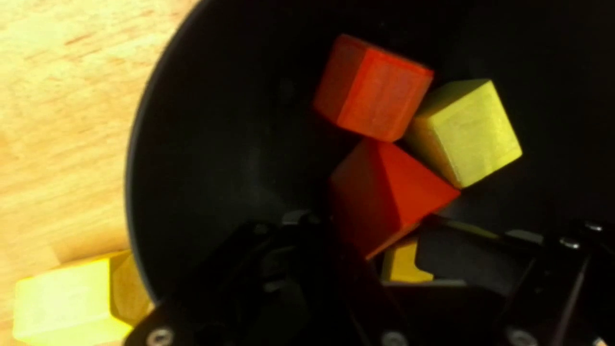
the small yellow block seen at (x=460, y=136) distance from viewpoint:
0.131 m.
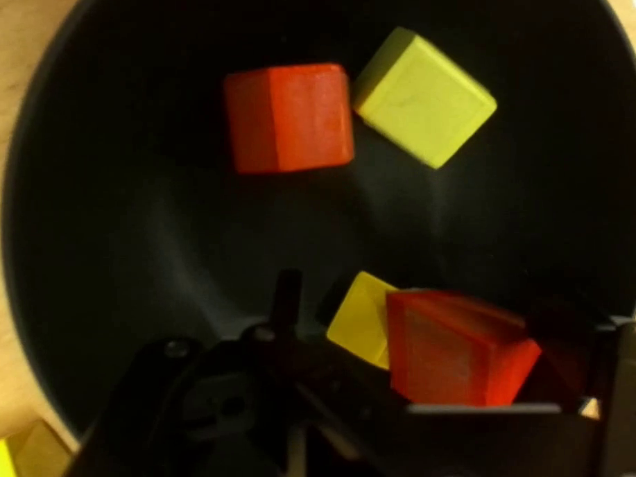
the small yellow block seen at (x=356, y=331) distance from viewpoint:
0.188 m.
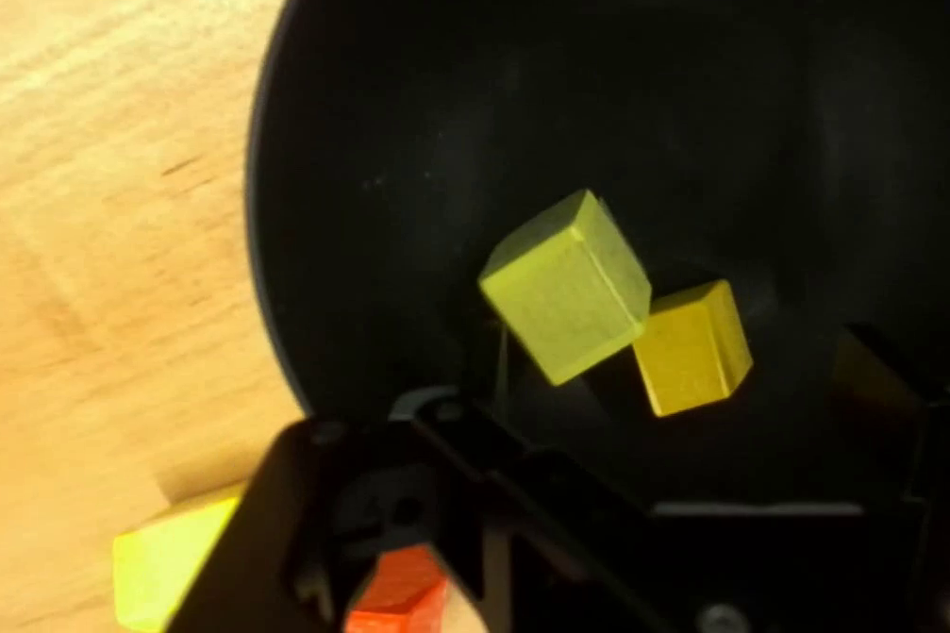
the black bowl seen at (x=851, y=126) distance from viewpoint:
0.173 m.
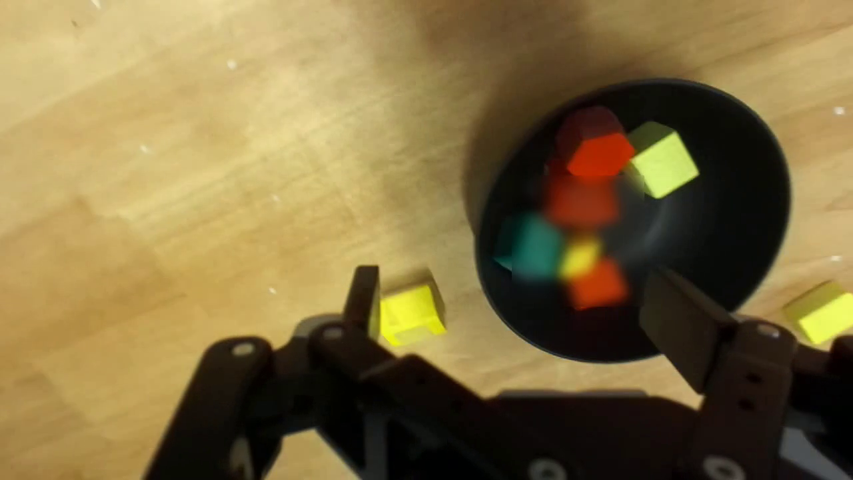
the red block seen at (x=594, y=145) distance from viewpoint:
0.269 m.
